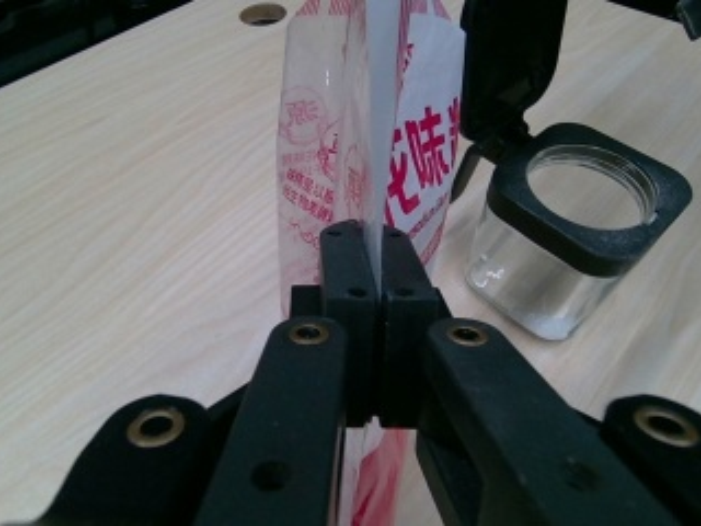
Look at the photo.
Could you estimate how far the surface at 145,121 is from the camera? 385 mm
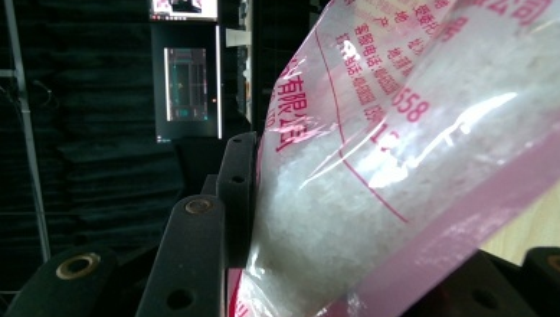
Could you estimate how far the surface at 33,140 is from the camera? 1931 mm
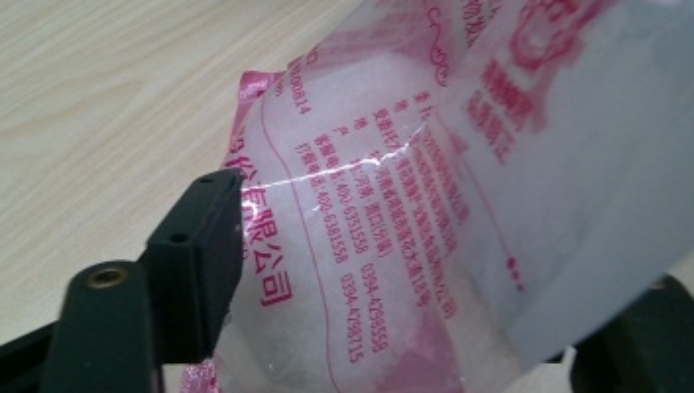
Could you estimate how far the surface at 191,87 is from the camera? 195 mm
